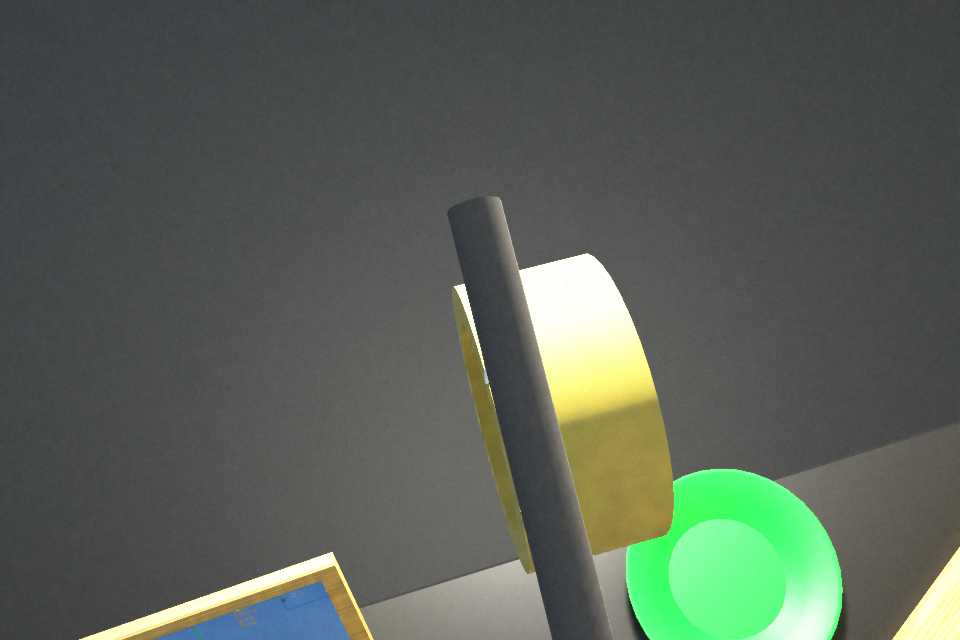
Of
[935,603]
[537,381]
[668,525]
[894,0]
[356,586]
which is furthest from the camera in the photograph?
[894,0]

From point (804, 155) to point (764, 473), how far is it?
0.55 metres

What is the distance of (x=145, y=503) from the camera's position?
124.9 cm

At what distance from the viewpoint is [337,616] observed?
1.462 ft

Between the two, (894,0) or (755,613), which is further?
(894,0)

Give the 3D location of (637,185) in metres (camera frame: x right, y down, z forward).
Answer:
(0.257, -0.220, 1.444)

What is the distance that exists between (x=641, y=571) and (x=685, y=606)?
0.128 feet

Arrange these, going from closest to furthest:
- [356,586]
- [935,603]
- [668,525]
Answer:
[668,525], [935,603], [356,586]

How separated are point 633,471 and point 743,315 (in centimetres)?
114.0

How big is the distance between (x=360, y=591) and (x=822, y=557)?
744 millimetres

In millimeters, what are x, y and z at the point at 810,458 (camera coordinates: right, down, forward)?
(471, 197, 1259)

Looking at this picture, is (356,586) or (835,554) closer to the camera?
(835,554)

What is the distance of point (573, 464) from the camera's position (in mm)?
263

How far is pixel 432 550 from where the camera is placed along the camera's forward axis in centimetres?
121.6

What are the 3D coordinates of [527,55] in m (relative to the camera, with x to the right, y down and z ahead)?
(0.084, -0.465, 1.554)

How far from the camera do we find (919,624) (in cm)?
58.6

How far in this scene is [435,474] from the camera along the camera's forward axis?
1259mm

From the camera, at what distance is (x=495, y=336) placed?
0.580 feet

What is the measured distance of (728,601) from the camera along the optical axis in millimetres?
602

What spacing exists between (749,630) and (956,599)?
0.14 meters

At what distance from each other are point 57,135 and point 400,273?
651 mm

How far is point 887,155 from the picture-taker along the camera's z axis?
4.785ft

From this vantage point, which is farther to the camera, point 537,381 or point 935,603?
point 935,603
